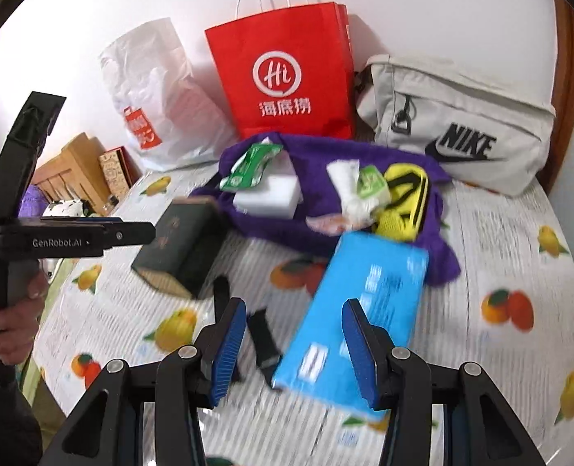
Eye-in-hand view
1. The yellow pouch located at [405, 200] vs the black strap located at [262, 338], which is nearer the lens? Tell me briefly.
Closer: the black strap
2. If I drew a straight line from the small green tissue pack located at [371, 181] to the grey Nike bag located at [461, 130], how long would it be? Round it. Tell me briefly.
Approximately 17cm.
3. Checking: how far is the green wipes packet located at [248, 167] from my camera right now? Round it. Answer in a sentence.
The depth is 36cm.
4. Could you tell me how far apart the white block located at [269, 194] and point [137, 312] really are? Round it. Tell me briefly.
Around 24cm, point to point.
